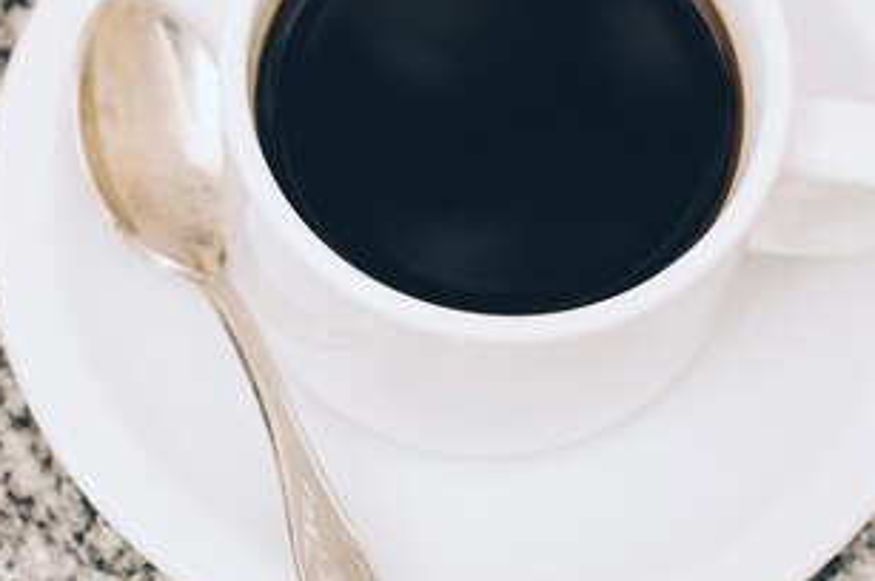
In this image, the depth of the white saucer is roughly 0.494m.
